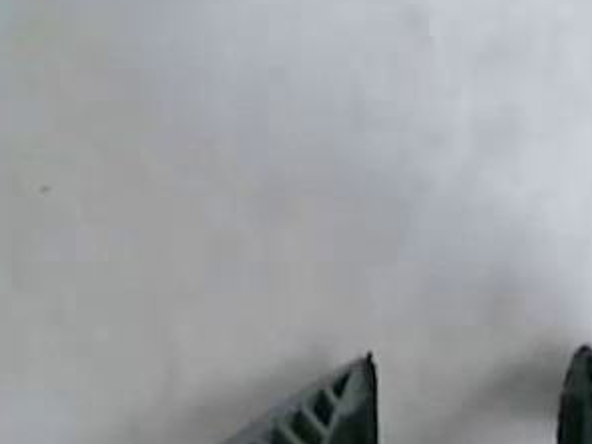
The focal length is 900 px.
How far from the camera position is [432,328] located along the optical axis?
128 millimetres

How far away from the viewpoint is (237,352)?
13.4 centimetres

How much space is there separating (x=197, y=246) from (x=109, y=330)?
0.060ft

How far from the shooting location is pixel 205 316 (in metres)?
0.135

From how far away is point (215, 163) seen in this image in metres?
0.134

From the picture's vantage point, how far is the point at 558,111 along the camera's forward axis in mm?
123

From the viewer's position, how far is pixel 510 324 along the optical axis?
12.5cm

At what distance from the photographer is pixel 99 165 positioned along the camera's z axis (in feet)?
0.453

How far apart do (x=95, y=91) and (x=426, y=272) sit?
0.055m

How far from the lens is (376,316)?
0.130 m

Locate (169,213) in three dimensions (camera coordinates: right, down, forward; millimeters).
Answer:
(-18, -1, 136)

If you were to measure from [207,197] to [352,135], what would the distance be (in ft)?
0.075

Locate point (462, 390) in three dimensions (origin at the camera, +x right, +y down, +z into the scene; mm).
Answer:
(24, 24, 127)

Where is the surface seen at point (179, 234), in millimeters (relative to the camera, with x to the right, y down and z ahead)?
(-17, 2, 136)

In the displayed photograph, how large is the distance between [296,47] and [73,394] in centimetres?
6.0

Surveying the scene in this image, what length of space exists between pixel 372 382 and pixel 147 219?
4.1 cm

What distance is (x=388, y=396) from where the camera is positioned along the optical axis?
5.10 inches
